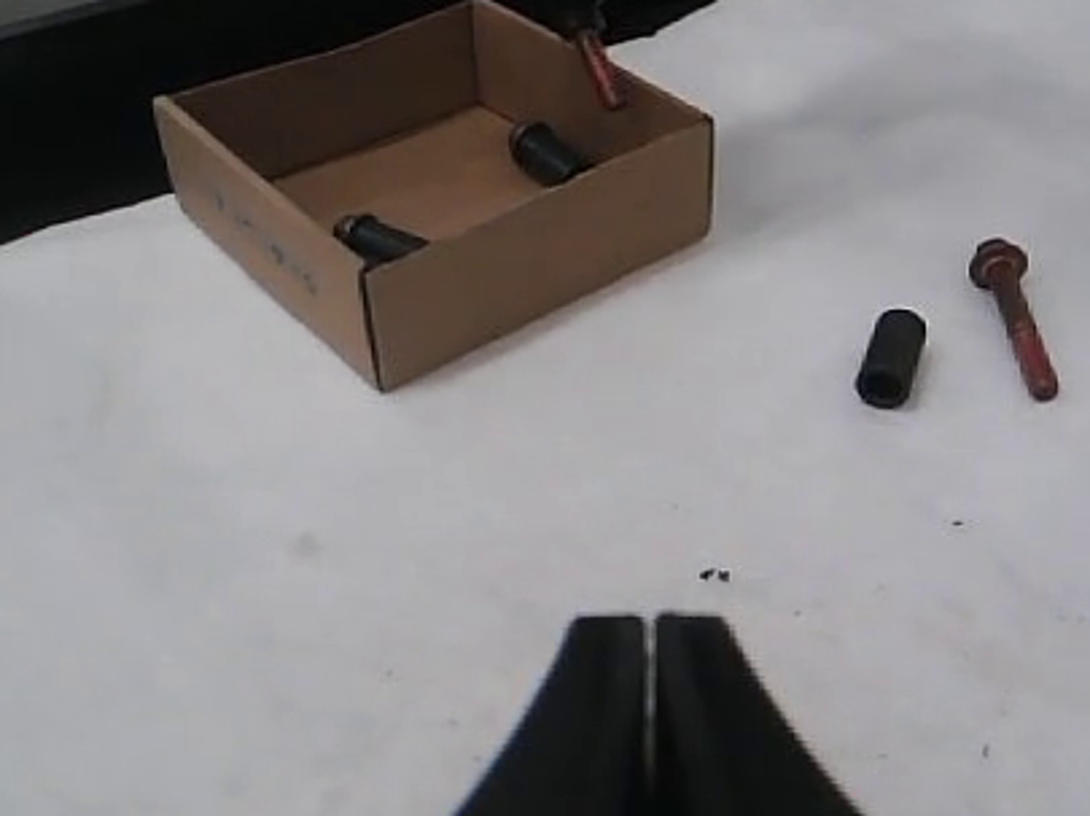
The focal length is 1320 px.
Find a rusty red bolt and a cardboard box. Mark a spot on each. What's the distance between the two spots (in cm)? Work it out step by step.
Rusty red bolt: at (997, 267), depth ≈ 46.4 cm
Cardboard box: at (394, 125), depth ≈ 56.2 cm
Difference across the image ≈ 23.8 cm
Depth difference = 56.2 - 46.4 = 9.8 cm
Distance = √(difference across the image² + depth difference²) = √(23.8² + 9.8²) = 25.7 cm
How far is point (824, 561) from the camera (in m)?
0.370
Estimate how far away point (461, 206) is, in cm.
52.1
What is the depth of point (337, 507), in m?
0.389
